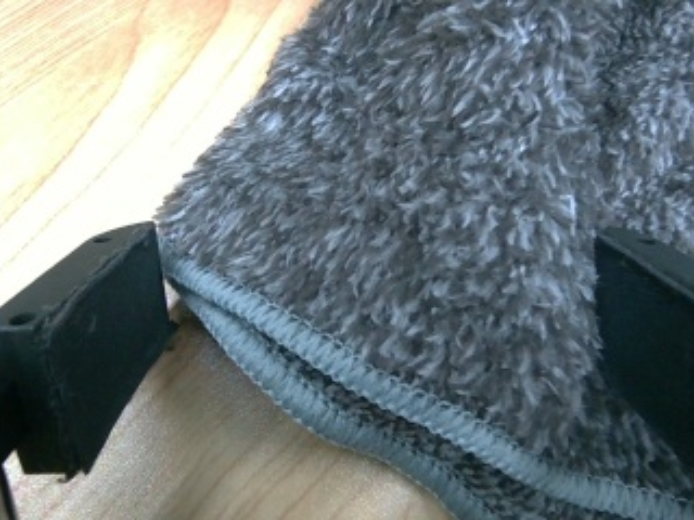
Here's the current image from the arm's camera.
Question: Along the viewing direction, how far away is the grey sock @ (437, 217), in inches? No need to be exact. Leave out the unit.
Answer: 4

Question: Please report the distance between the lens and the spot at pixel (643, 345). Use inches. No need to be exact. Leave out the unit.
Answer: 3

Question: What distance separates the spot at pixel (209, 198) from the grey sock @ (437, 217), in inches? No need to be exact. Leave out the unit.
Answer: 2

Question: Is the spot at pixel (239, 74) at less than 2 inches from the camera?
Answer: no

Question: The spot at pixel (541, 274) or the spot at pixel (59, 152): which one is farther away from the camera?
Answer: spot at pixel (59, 152)

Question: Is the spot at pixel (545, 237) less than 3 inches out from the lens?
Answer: no

